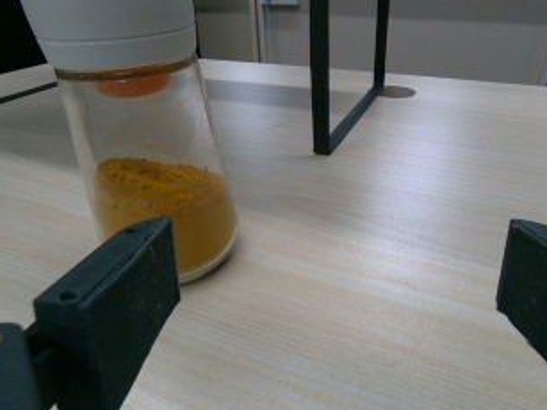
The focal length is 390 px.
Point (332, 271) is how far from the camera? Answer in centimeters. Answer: 22.5 cm
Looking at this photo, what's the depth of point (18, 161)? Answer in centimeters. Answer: 36.6 cm
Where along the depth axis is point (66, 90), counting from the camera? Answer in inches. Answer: 6.6 in
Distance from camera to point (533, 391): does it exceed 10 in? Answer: Nope
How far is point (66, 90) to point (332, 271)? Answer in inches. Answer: 6.3 in
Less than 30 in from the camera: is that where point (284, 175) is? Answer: Yep
